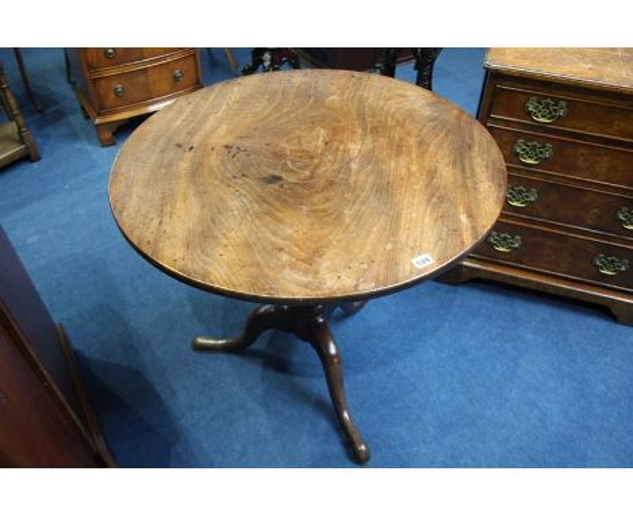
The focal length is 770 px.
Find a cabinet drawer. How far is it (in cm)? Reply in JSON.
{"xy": [146, 83], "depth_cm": 270.1}
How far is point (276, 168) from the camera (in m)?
1.502
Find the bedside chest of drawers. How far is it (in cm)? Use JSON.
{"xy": [130, 83], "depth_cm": 266.4}
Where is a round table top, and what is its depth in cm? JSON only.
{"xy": [307, 187], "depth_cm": 145.6}
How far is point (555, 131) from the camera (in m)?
1.807
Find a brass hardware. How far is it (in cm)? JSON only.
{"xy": [545, 110], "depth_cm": 178.2}
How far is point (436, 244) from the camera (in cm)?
134.1
